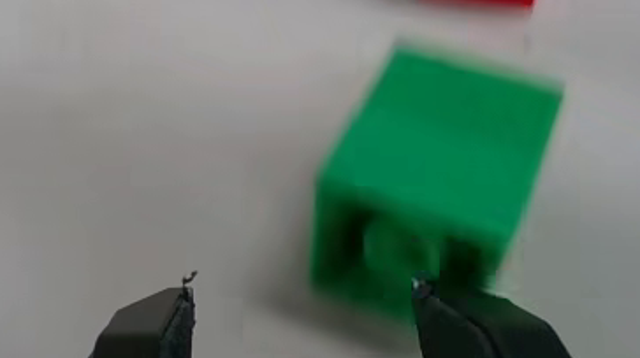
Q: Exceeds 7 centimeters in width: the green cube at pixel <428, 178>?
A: No
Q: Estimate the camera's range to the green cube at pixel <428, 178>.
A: It's about 10.3 centimeters away.
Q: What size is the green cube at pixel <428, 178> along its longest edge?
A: I'd put the green cube at pixel <428, 178> at 4.7 centimeters.
